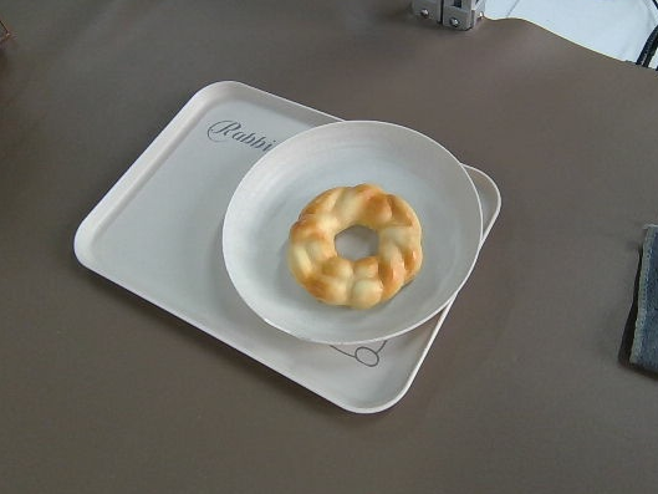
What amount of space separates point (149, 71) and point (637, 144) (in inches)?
18.45

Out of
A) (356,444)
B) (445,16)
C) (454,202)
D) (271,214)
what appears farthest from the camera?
(445,16)

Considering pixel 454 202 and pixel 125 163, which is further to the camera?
pixel 125 163

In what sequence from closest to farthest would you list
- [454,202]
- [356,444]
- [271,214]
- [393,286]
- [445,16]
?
[356,444] < [393,286] < [454,202] < [271,214] < [445,16]

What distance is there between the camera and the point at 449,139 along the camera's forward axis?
0.499 m

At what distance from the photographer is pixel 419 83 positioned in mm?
537

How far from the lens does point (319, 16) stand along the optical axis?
604mm

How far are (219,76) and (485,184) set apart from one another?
0.291 metres

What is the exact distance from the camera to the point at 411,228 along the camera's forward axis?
427 mm

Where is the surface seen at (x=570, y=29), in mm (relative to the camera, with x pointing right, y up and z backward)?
(295, 266, -689)

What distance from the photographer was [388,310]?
42.0 cm

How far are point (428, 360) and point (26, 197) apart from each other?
15.31 inches

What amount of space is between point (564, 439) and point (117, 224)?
388 millimetres

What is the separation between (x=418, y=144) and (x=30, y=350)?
345mm

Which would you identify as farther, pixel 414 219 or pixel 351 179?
pixel 351 179

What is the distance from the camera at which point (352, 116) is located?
52.9 centimetres

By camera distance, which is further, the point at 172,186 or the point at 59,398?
the point at 172,186

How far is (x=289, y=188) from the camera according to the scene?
489mm

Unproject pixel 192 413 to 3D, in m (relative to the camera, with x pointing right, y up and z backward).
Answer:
(-0.096, -0.118, -0.411)

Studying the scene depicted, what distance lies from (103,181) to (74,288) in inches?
4.25

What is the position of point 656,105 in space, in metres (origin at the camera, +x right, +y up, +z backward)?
(0.285, 0.124, -0.487)

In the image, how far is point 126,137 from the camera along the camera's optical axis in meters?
0.556

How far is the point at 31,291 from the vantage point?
0.483 metres
